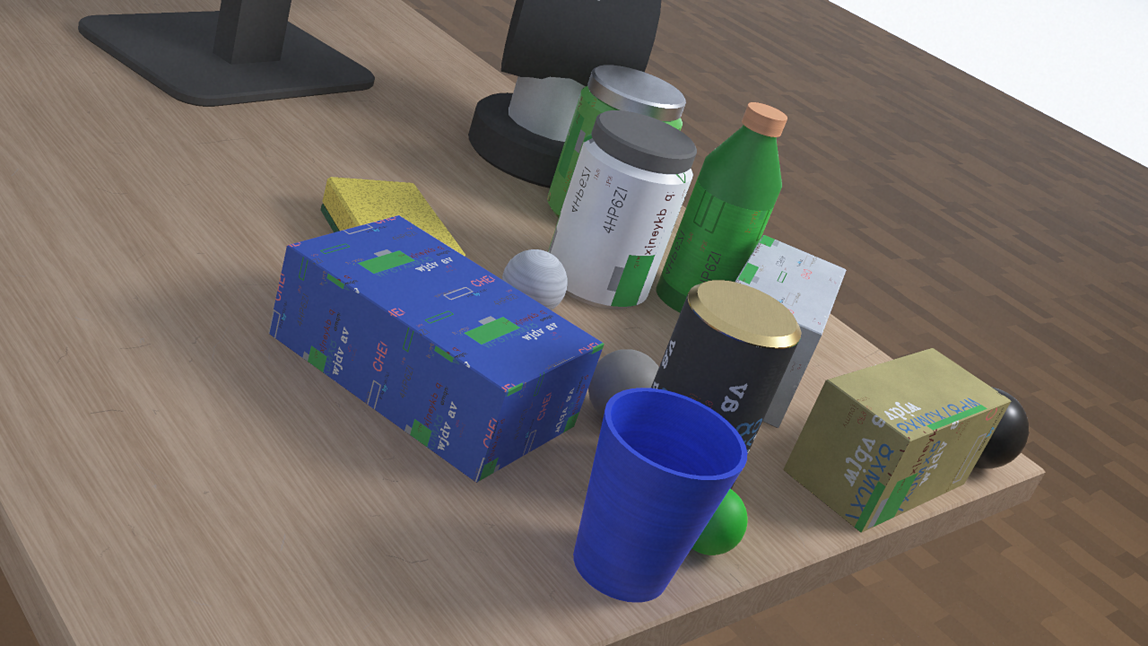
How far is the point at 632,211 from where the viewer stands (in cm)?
84.6

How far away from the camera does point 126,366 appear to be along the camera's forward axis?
66.2cm

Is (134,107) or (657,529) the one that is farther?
(134,107)

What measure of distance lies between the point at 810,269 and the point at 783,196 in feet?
8.284

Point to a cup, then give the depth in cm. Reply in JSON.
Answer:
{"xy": [649, 497], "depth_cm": 57.7}

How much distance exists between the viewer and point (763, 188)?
87.3 centimetres

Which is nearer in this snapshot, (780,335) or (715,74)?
(780,335)

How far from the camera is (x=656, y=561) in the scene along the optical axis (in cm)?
60.2

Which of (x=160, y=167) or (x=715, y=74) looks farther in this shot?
(x=715, y=74)

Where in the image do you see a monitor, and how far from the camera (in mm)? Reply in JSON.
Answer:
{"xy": [226, 55], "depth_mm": 1053}

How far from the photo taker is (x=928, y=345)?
2.768 metres

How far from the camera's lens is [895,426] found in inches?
28.06

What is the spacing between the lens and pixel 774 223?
10.307 feet

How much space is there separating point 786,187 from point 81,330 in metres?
2.901

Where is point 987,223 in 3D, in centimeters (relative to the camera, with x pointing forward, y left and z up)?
(368.4, -125.2, 30.0)

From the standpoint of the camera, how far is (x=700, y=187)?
35.09 inches

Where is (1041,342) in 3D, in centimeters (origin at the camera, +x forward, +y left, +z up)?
(299.3, -115.0, -4.7)

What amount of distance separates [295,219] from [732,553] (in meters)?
0.396

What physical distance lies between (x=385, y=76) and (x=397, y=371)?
566mm
